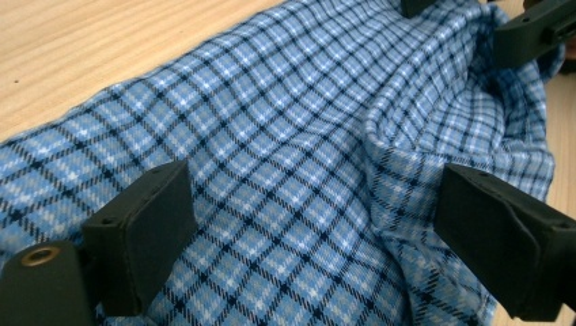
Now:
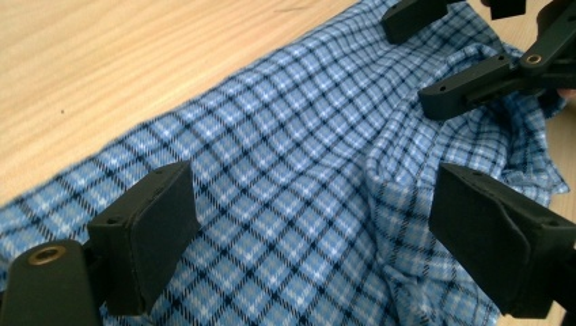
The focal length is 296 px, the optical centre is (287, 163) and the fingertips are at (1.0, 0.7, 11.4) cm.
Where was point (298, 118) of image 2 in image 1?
[280, 85]
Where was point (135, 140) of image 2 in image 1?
[106, 111]
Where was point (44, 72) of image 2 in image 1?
out of view
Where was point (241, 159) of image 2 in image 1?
[218, 131]
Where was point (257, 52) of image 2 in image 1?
[236, 20]
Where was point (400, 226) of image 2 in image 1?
[403, 195]
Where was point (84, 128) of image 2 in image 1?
[42, 98]
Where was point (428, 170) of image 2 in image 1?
[427, 136]
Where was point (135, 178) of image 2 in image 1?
[110, 153]
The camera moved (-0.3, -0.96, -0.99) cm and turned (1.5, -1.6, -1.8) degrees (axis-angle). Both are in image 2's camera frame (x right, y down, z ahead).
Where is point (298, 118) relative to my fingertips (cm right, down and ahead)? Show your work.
Match in image 1: (280, 85)
Lens distortion: small
Without the rotation = (280, 85) rotated by (-1.5, 1.6, 1.8) degrees = (291, 93)
Shift in y = 93 - 118 = -25 px
Pixels from centre = 93 - 163 = -70 px
Depth = (focal length * move down - pixels from centre * move ahead) / shift = (296 * (-0.96) - (-70) * (-0.99)) / (-25) = (-284.16 - 69.3) / (-25) = -353.46 / (-25) = 14.1 cm
Right of the camera = (x - centre x) * depth / focal length = (298 - 287) * 14.1 / 296 = 0.5 cm
Down from the camera = (y - centre y) * depth / focal length = (118 - 163) * 14.1 / 296 = -2.1 cm
Offset = (right, down, depth) - fingertips = (0.5, -2.1, 14.1) - (1.0, 0.7, 11.4) = (-0.5, -2.8, 2.7) cm
Between the fingers? no
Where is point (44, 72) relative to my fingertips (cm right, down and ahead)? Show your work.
Match in image 1: out of view, so can't triangulate
Estimated depth: about 14.1 cm
Right of the camera: about -11.8 cm
Down from the camera: about -4.4 cm
Offset = (right, down, depth) - fingertips = (-11.8, -4.4, 14.1) - (1.0, 0.7, 11.4) = (-12.8, -5.1, 2.7) cm
Between the fingers? no
